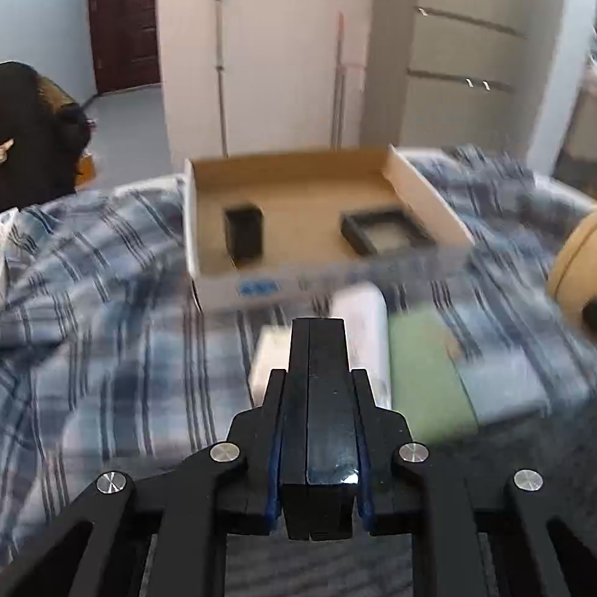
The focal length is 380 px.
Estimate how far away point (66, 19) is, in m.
2.294
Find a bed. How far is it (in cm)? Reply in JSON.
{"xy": [73, 298], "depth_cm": 26.2}
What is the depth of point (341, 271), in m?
0.283
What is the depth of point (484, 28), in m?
1.075
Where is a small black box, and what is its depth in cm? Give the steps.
Position in the image: (245, 231)
Opposite edges: (225, 236), (264, 234)
Apparent size = sqrt((264 - 225)**2 + (236 - 234)**2) = 39 px
Physical size ~ 3.2 cm
Depth = focal length * physical size / apparent size = 380 * 3.2 / 39 = 31.2 cm
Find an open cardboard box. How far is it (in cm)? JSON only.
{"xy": [319, 212], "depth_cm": 38.6}
